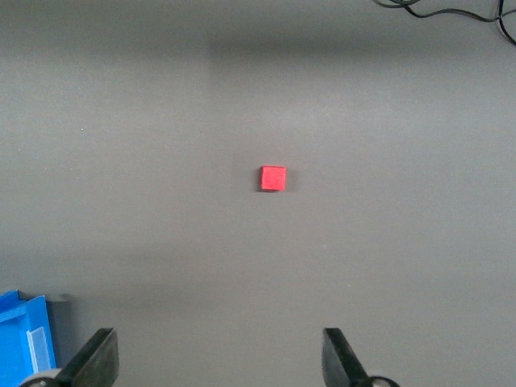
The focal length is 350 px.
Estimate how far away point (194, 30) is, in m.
0.550
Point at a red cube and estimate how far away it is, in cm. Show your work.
Position in the image: (273, 178)
Edge pixels: (261, 177), (285, 179)
Size in the image = sqrt((285 - 261)^2 + (179 - 177)^2) = 24 px
True size ≈ 3.9 cm
Depth = focal length * true size / size in the image = 350 * 3.9 / 24 = 56.9 cm
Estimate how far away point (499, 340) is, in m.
0.646
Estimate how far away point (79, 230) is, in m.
0.612
